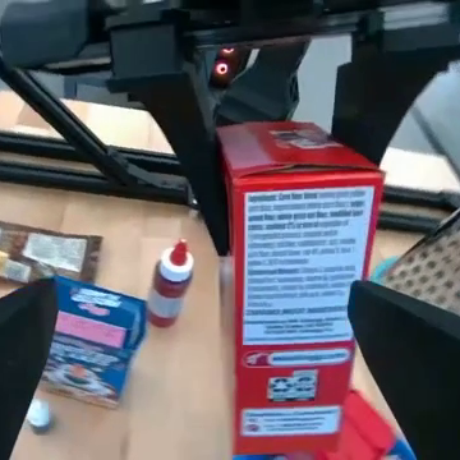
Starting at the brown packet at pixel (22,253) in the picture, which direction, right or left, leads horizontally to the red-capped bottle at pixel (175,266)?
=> right
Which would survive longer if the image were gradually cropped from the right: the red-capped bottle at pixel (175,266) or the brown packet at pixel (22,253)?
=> the brown packet
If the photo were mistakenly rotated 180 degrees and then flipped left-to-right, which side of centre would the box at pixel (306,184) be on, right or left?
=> right
